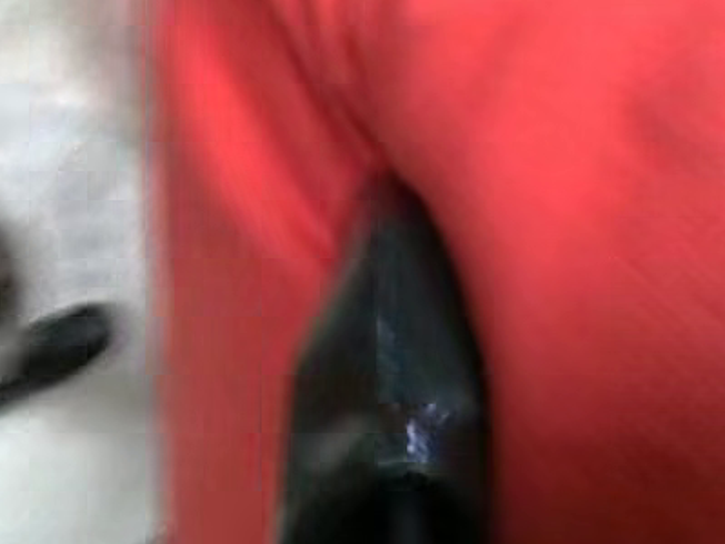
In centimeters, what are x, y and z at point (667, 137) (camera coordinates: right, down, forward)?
(2.7, -1.2, 6.2)

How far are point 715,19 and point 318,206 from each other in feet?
0.178

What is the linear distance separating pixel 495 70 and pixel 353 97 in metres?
0.026

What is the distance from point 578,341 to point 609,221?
1.1 centimetres

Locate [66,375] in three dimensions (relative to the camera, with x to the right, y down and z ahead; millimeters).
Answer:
(-310, 107, 778)

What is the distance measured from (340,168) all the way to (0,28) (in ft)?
3.230

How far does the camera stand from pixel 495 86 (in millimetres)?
70

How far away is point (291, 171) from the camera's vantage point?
4.07 inches

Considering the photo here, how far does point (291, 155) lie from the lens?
10.3 centimetres

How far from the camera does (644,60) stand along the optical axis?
66 mm

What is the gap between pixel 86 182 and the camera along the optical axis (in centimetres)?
85.6

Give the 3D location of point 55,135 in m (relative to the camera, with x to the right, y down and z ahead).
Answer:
(-0.370, -0.165, 0.874)

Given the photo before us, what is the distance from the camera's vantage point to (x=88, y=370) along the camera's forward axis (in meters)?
0.783

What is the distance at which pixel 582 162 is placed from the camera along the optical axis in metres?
0.064

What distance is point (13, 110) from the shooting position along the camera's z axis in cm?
88.2

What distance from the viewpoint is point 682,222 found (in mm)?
60

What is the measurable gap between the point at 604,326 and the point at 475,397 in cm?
1.2
